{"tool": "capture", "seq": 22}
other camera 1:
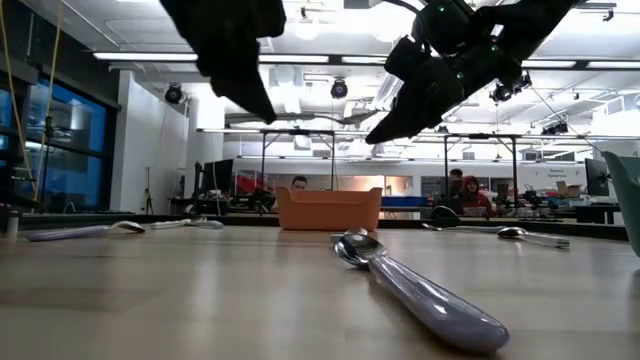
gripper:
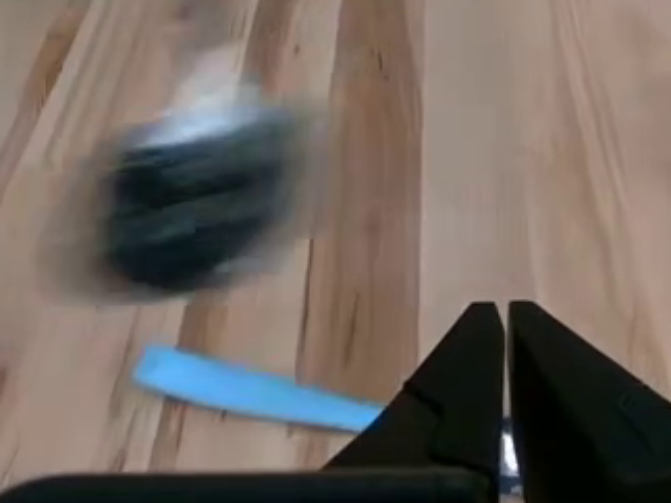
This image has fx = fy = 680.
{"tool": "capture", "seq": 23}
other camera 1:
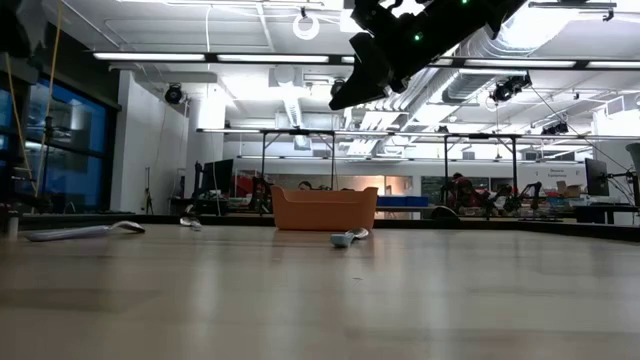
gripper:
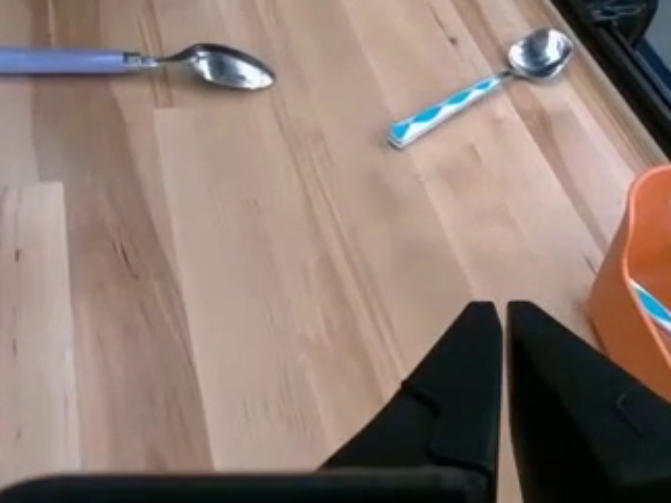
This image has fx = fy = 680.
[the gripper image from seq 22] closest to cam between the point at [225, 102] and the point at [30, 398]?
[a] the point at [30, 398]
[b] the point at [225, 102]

a

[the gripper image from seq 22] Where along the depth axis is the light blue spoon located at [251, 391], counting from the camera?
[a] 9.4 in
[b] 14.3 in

a

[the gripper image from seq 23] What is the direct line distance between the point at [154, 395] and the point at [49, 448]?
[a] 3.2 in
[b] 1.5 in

b

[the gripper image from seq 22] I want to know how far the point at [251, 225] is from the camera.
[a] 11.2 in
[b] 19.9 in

a

